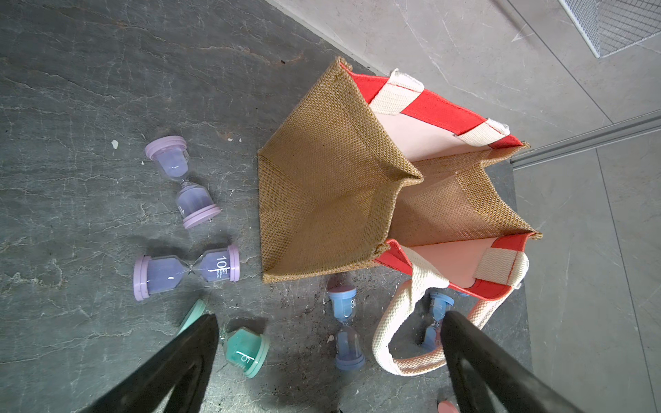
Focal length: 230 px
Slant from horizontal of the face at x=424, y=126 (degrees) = 87 deg
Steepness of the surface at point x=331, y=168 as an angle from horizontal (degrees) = 89 deg
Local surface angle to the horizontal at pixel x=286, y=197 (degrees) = 63 deg
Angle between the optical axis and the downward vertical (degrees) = 30 deg
